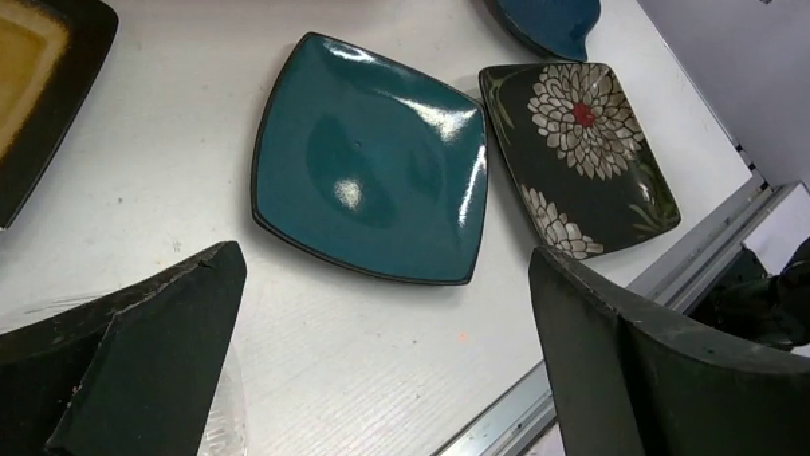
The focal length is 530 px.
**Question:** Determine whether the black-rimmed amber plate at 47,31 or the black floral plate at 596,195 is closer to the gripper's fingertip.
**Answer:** black-rimmed amber plate

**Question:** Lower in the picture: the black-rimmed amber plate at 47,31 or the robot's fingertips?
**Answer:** the robot's fingertips

